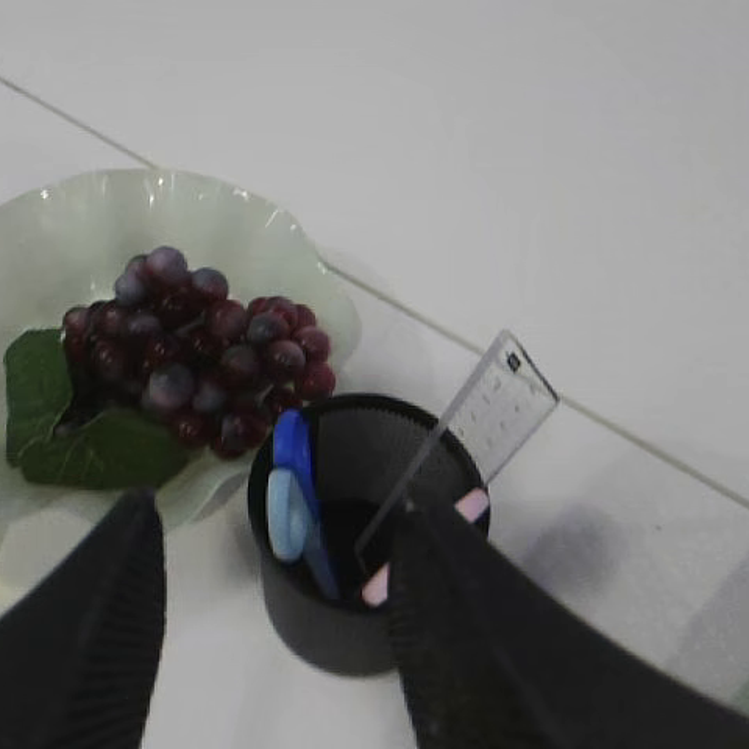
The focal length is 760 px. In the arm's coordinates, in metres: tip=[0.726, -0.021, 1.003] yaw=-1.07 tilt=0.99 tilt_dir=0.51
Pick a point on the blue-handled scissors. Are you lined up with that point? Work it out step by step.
Blue-handled scissors: at (292, 500)
Going straight down, the gripper lands at: (273, 707)
Error right in the picture: about 0.007 m
Error up in the picture: about 0.043 m
Picture right, in the arm's axes = (cos(yaw), sin(yaw)) = (cos(-1.07), sin(-1.07)) = (0.480, -0.877)
Picture up, in the arm's axes = (-sin(yaw), cos(yaw)) = (0.877, 0.480)
Move = error right * picture right + error up * picture up = 0.007 * (0.480, -0.877) + 0.043 * (0.877, 0.480) = (0.041, 0.015) m
Goal = tip + move = (0.726, -0.021) + (0.041, 0.015) = (0.767, -0.006) m
Length of the move = sqrt(0.041^2 + 0.015^2) = 0.044 m
Lined up (within 0.02 m)? 0.044 >= 0.02, so no
